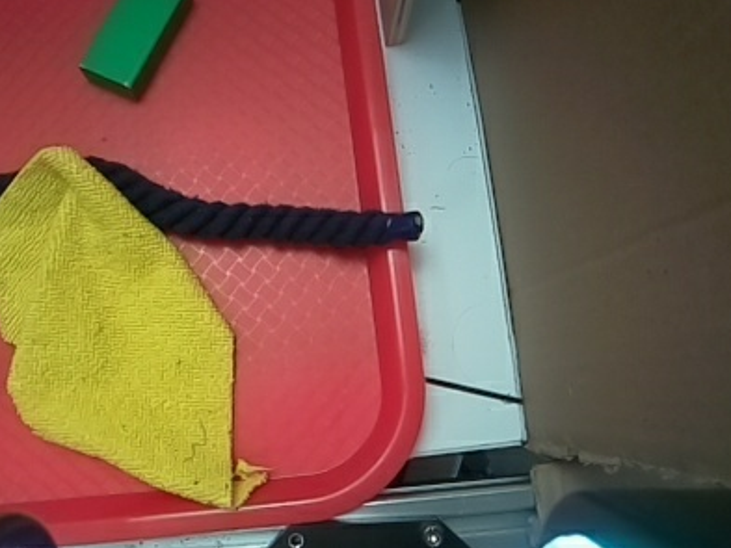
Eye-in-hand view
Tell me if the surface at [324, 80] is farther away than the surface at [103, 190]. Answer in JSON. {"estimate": true}
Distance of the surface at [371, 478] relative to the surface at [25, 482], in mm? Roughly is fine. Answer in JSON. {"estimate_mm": 169}
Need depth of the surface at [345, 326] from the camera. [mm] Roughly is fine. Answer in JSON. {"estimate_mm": 300}
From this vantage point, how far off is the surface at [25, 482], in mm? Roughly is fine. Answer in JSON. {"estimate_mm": 272}
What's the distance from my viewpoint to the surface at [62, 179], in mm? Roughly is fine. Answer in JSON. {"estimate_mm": 276}
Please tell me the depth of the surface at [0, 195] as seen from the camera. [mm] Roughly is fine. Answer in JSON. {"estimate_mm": 273}
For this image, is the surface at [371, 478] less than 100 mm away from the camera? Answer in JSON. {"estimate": false}
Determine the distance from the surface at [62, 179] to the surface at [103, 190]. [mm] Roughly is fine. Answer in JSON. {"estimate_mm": 21}
